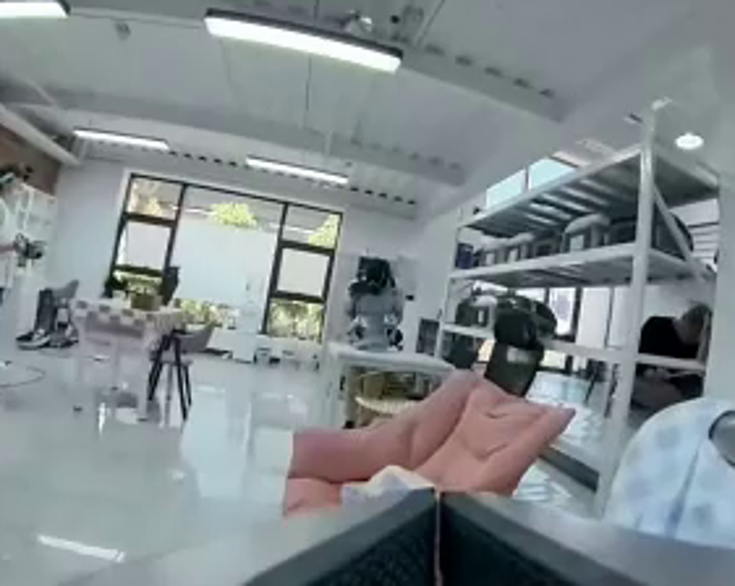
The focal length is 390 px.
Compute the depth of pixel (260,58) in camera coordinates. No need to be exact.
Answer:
301 centimetres
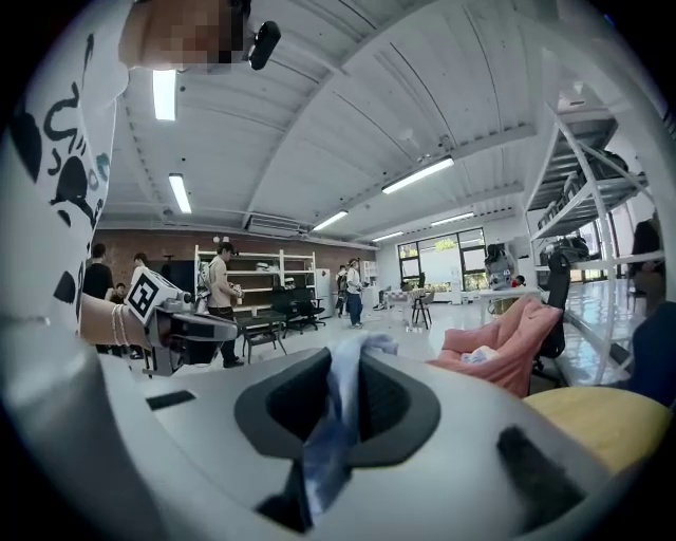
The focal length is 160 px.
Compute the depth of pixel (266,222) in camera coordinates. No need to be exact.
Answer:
375 centimetres
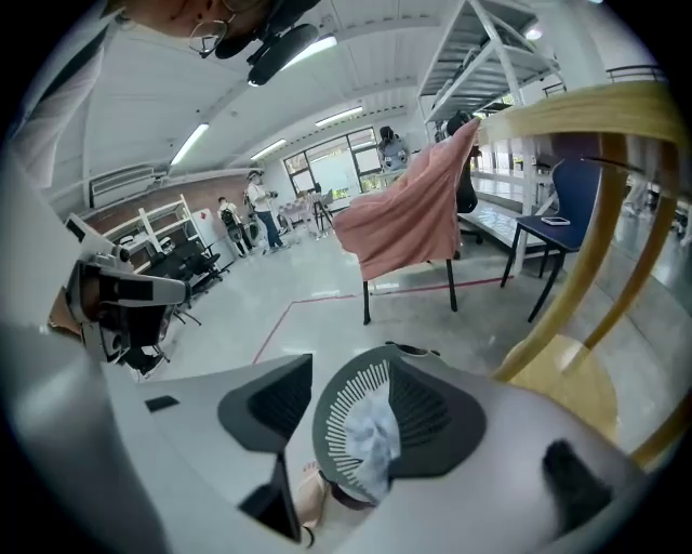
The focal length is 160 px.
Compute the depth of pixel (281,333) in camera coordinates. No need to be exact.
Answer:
103 centimetres
